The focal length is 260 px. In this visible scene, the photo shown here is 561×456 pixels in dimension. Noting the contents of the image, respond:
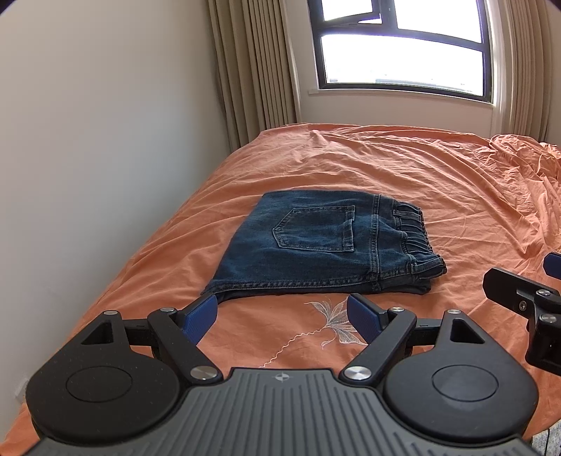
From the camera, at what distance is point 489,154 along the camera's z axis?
70.4cm

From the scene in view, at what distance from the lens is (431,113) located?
4.793ft

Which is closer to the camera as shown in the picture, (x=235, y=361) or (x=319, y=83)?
(x=235, y=361)

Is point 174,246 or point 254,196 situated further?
point 254,196

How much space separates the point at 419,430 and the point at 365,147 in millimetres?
851

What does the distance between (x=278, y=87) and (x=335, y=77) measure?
0.503m

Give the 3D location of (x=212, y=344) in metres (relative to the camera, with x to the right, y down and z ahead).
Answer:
(-0.080, 0.127, 0.277)

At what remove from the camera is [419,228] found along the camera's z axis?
0.386 meters

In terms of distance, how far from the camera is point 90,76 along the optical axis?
63.3 cm

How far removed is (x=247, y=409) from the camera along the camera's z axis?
4.9 centimetres

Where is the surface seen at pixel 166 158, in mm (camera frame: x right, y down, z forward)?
(-574, -384, 1180)

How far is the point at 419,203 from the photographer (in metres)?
0.509

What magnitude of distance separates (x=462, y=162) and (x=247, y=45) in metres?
1.456

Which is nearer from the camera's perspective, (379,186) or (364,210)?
(364,210)

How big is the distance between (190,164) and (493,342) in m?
1.511

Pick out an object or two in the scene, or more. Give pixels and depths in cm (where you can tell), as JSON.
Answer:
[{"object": "plain white wall", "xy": [98, 140], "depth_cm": 75.3}, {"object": "orange sheet", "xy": [403, 168], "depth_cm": 65.7}, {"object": "dark-framed window", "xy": [403, 52]}, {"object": "pale embroidered flower", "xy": [333, 321], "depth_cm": 28.7}]

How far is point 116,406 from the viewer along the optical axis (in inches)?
1.68

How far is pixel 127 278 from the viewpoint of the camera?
0.397 meters
